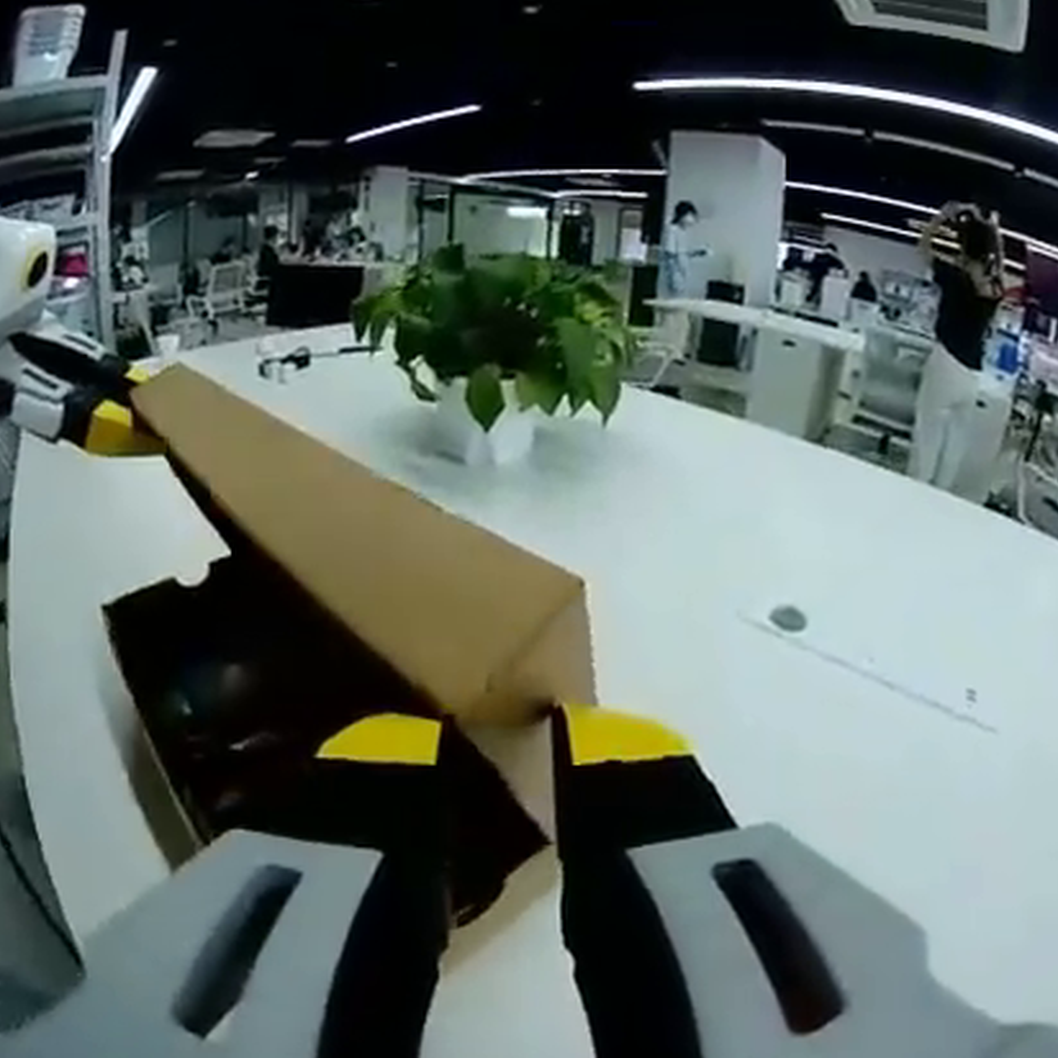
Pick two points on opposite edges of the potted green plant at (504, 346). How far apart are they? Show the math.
Actual size ≈ 24.3 cm
Edges: (446, 250), (545, 415)
Size in pixels = √((545 − 446)² + (415 − 250)²) = 192 px
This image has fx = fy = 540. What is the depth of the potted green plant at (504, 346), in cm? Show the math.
Depth = focal length × actual size / size in pixels = 540 × 24.3 / 192 = 68.3 cm
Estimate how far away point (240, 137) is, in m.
4.935
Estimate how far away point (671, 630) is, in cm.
44.5
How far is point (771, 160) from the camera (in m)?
4.491
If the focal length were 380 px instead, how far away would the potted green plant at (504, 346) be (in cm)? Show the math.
Depth = focal length × actual size / size in pixels = 380 × 24.3 / 192 = 48.1 cm
